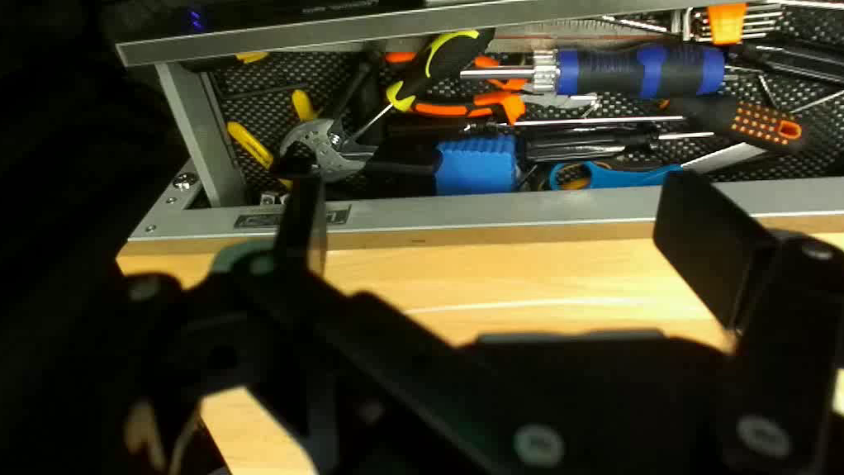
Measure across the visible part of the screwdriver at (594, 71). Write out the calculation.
Actual size ≈ 19.3 cm
Endpoints: (463, 71), (724, 71)
Size in pixels = 724 - 463 = 261 px
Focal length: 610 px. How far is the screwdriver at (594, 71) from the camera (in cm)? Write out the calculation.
Distance = focal length × actual size / size in pixels = 610 × 19.3 / 261 = 45.1 cm
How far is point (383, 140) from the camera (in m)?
0.52
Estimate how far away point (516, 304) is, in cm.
50.0
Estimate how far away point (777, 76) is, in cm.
47.0
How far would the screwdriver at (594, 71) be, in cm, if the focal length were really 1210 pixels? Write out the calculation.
Distance = focal length × actual size / size in pixels = 1210 × 19.3 / 261 = 89.5 cm
